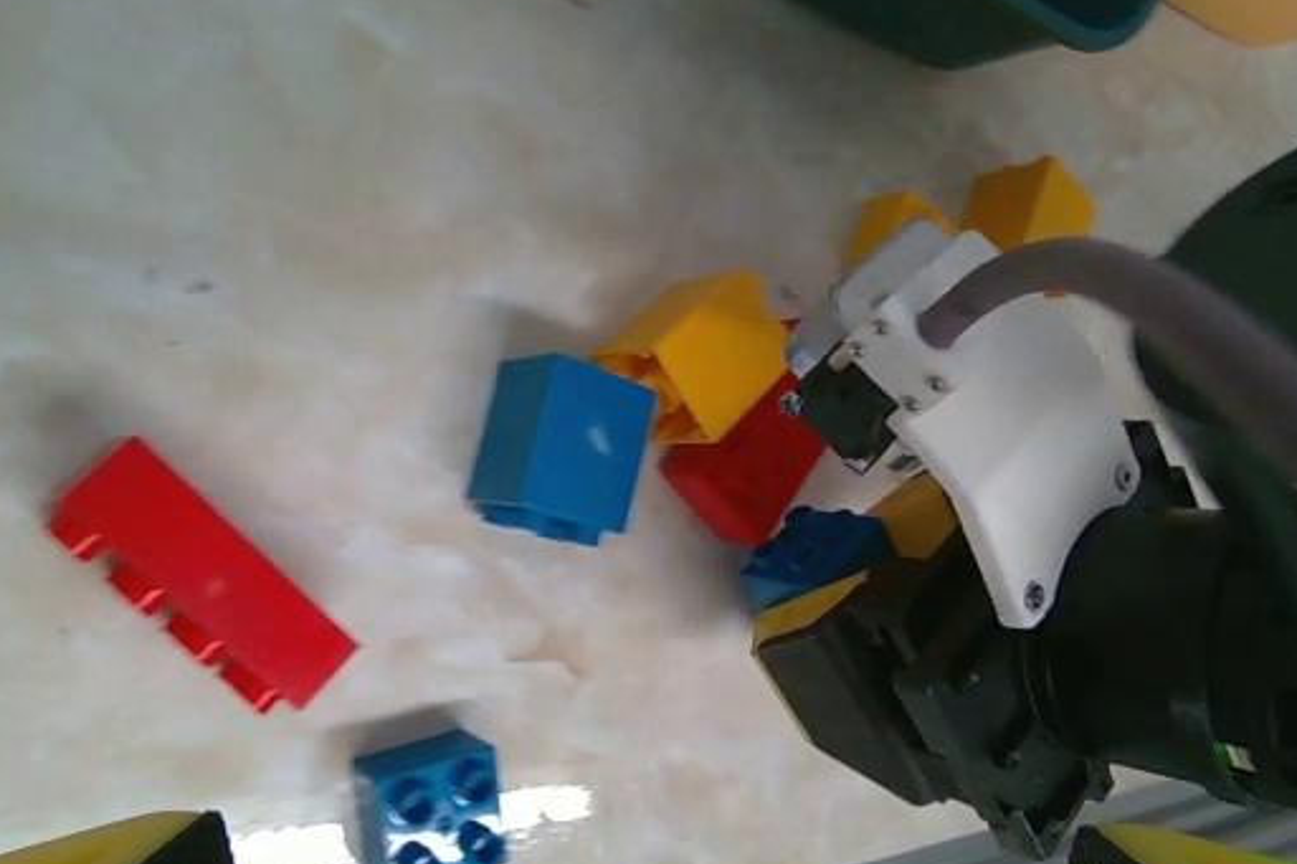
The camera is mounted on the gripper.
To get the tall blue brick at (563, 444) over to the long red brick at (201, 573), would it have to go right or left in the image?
left
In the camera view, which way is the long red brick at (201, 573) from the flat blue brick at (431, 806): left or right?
left
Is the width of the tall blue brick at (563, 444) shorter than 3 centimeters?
no
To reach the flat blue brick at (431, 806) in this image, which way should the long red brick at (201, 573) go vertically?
down
